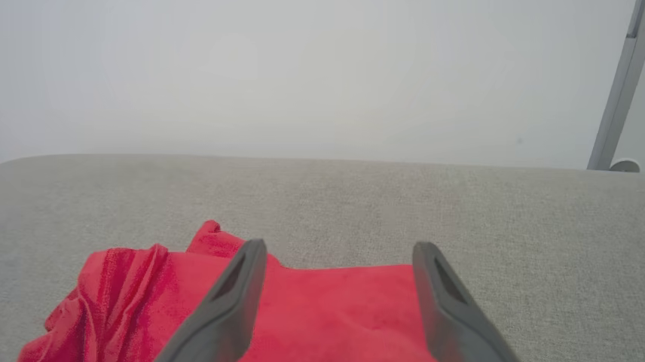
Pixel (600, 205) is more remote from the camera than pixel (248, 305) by 22.5 centimeters.
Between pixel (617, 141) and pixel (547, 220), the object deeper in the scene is pixel (617, 141).
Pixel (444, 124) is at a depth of 56.4 centimeters.
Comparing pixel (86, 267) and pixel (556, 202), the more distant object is pixel (556, 202).
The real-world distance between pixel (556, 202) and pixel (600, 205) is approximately 3.6 centimeters.
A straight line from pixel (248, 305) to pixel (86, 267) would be 19.2 centimeters long.
